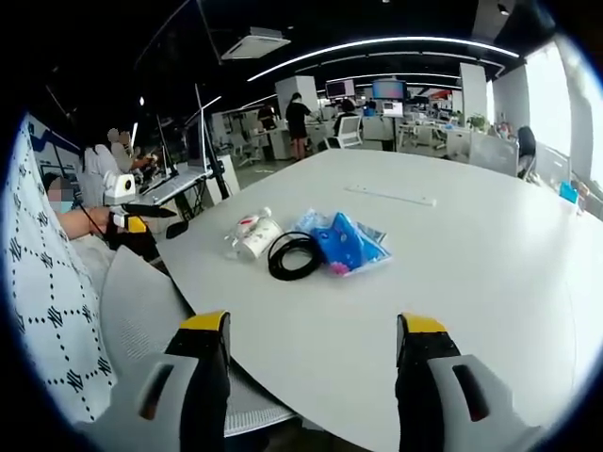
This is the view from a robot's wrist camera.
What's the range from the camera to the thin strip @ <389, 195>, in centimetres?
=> 58.4 centimetres.
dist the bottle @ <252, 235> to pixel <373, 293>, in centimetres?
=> 26.2 centimetres.
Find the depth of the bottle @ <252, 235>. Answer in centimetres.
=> 40.5 centimetres.
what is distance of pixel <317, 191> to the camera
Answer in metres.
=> 0.688 metres.
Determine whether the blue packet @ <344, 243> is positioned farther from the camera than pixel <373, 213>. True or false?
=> False.
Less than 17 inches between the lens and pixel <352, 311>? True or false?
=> True.
